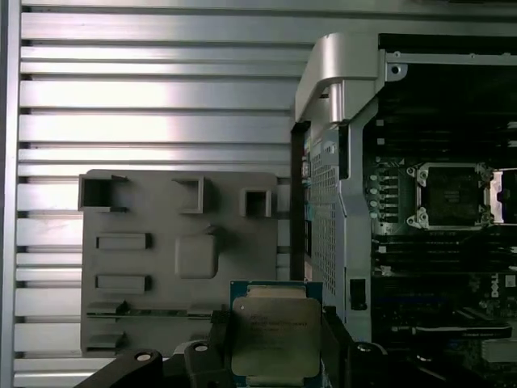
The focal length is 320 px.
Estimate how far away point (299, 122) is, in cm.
32.1
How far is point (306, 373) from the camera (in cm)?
15.0
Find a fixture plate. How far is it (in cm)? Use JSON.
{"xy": [178, 258], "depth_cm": 22.3}
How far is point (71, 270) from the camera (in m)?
0.36
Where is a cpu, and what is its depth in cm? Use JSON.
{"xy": [275, 335], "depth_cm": 15.0}
